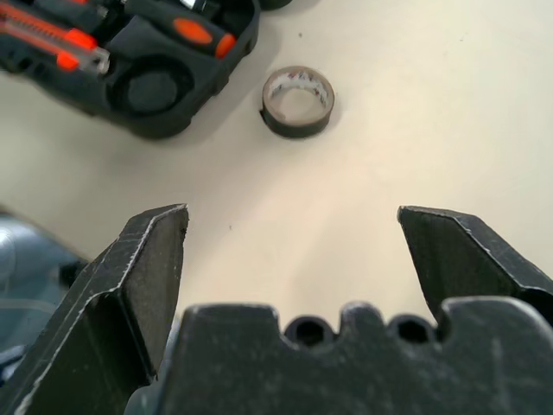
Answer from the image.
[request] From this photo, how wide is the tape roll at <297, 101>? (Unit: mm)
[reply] About 50 mm across.
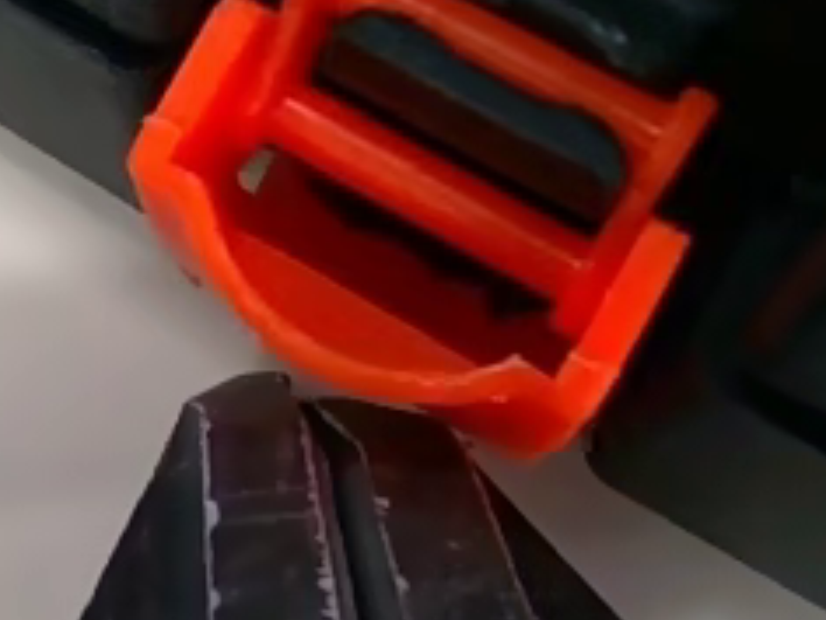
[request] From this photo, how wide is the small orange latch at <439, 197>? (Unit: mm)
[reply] About 28 mm across.
